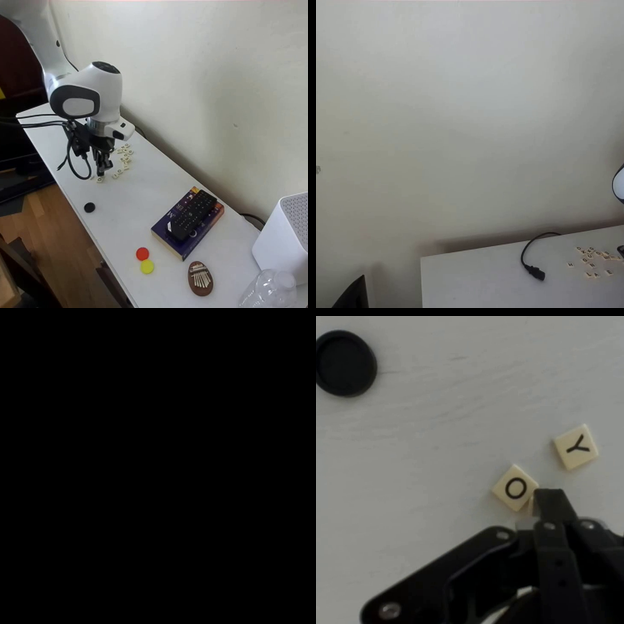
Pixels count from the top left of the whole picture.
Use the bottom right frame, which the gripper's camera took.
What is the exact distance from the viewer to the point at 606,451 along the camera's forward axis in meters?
0.175

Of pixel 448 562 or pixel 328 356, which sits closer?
pixel 448 562

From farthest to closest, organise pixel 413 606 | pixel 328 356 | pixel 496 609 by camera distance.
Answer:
pixel 328 356
pixel 496 609
pixel 413 606

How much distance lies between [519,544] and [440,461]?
0.073m

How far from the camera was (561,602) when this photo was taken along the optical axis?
0.078m

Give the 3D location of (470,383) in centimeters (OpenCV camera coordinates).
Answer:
(0.0, -4.5, 17.5)

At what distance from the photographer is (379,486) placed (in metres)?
0.182

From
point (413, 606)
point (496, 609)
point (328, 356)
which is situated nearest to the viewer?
point (413, 606)

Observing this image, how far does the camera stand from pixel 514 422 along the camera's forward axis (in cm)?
17.6

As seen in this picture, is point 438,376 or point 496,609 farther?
point 438,376

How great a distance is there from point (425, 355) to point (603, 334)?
93 millimetres

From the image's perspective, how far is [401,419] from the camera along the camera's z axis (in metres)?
0.178

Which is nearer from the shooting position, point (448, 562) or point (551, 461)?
point (448, 562)

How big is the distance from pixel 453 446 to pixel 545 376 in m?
0.061

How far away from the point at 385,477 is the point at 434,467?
0.027 metres

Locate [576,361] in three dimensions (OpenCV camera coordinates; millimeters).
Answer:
(56, -56, 171)

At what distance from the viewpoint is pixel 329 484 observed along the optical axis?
0.600 feet

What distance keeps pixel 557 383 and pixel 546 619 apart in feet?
0.427

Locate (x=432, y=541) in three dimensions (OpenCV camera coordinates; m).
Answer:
(-0.020, 0.039, 0.184)

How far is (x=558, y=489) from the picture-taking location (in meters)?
0.164

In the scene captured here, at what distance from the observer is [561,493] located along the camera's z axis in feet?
0.521

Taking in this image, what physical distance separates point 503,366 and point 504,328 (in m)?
0.019

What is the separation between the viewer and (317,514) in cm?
18.5
